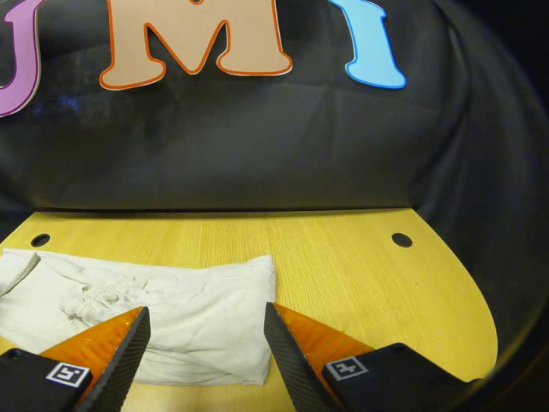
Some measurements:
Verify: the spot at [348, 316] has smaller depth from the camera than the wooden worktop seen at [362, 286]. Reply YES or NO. YES
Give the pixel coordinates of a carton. Carton not found
